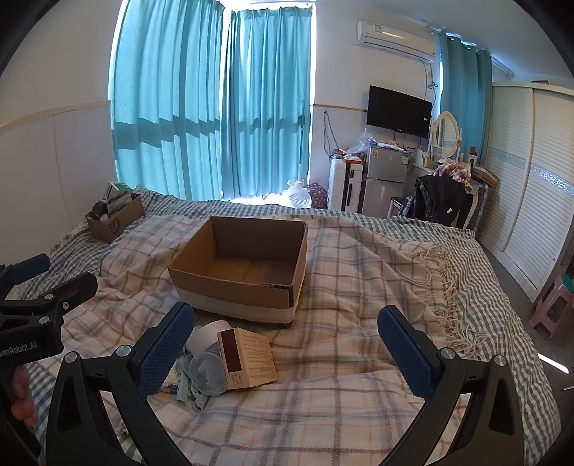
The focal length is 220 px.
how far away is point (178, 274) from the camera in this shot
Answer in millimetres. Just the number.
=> 346
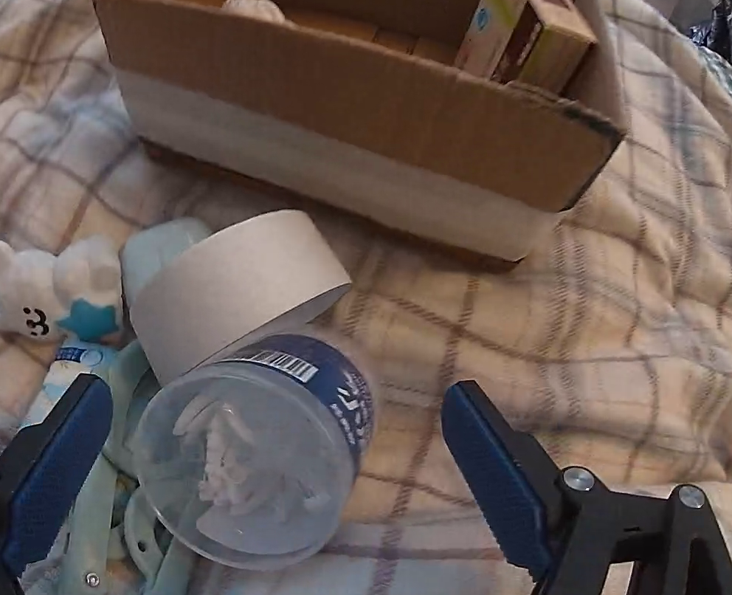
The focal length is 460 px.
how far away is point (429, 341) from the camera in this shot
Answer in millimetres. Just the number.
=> 197
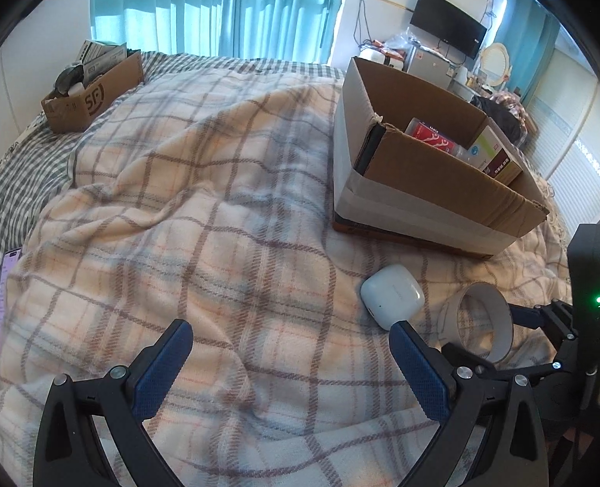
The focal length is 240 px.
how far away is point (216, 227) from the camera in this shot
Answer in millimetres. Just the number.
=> 171
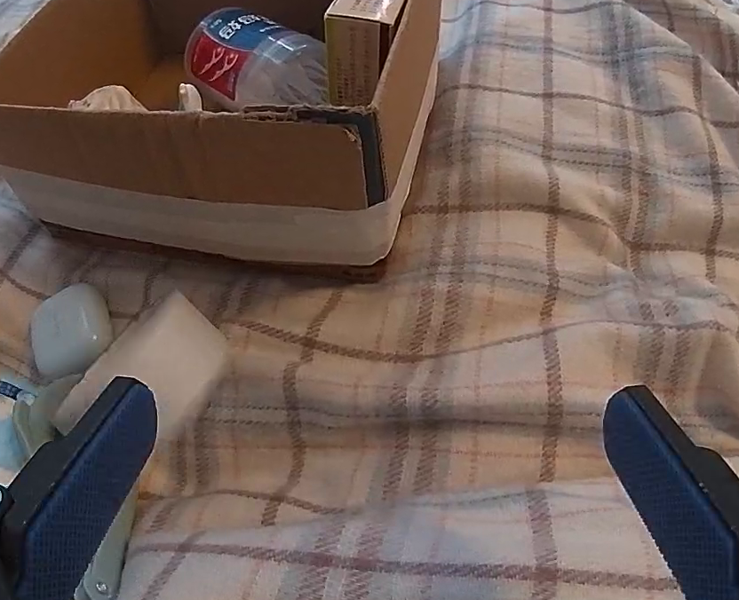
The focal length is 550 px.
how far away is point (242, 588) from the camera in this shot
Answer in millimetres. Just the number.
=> 144
